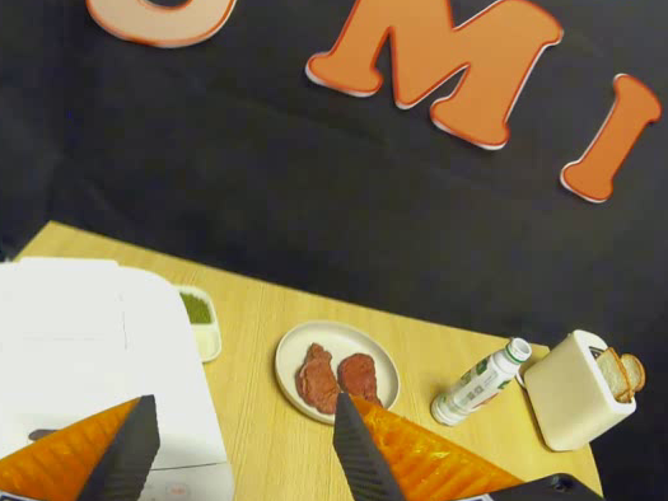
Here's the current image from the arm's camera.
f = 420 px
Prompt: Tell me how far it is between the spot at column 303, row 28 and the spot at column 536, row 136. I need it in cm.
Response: 39cm

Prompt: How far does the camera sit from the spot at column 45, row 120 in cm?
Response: 61cm

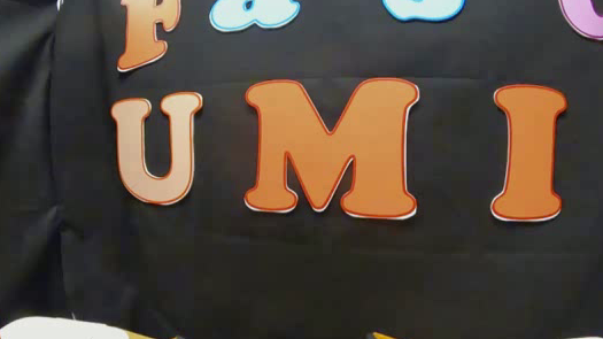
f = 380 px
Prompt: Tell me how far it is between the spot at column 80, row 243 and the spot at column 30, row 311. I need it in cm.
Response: 37cm

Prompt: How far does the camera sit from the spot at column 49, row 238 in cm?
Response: 98cm

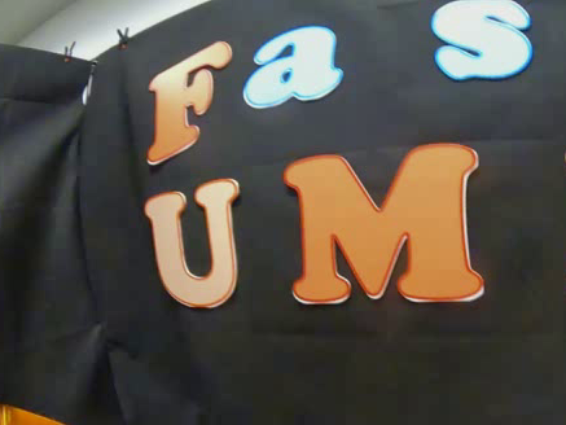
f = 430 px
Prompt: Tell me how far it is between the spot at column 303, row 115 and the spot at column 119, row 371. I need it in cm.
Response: 93cm

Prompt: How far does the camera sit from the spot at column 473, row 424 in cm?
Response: 60cm

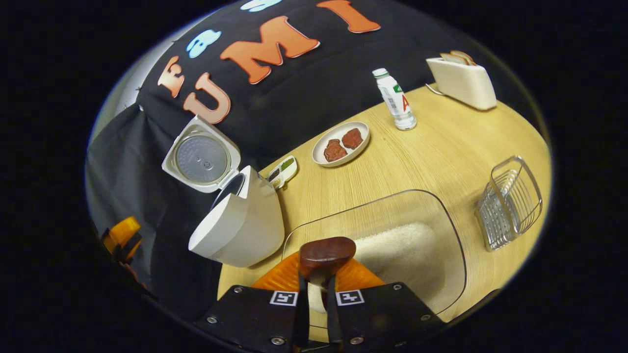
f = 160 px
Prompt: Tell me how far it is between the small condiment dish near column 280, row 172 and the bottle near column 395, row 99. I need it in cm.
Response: 50cm

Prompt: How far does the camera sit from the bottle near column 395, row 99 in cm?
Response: 28cm

